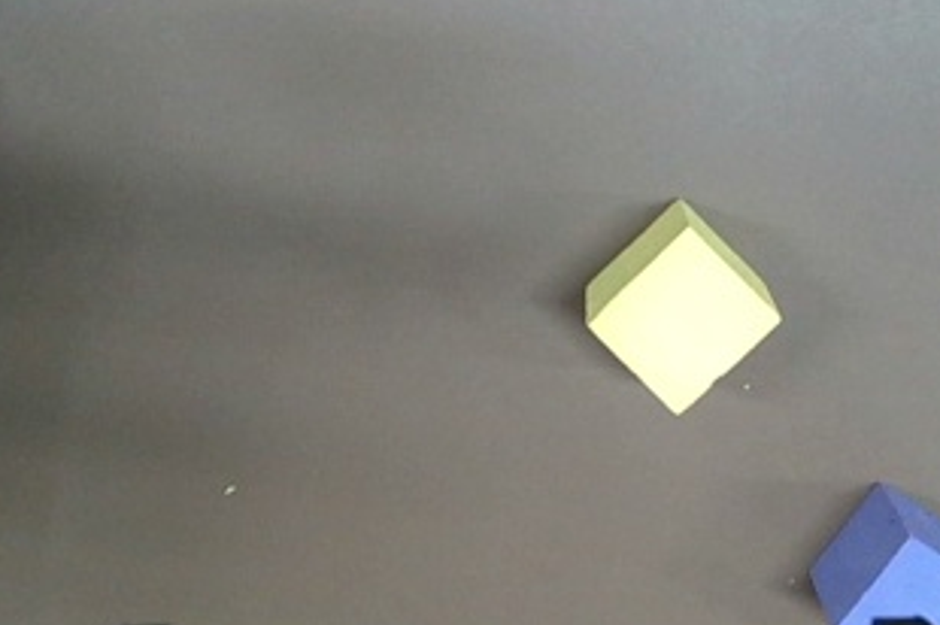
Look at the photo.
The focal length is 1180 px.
**Question:** Would the yellow block seen at (680, 307) appear on the right or left if this photo were shown mirrored? Answer in JSON.
**Answer:** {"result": "left"}

**Question:** Putting the yellow block seen at (680, 307) and the blue foam cube seen at (896, 559) in a lunchbox without changing their sideways order in the image, on which side does the blue foam cube seen at (896, 559) end up: left or right? Answer in JSON.
**Answer:** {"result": "right"}

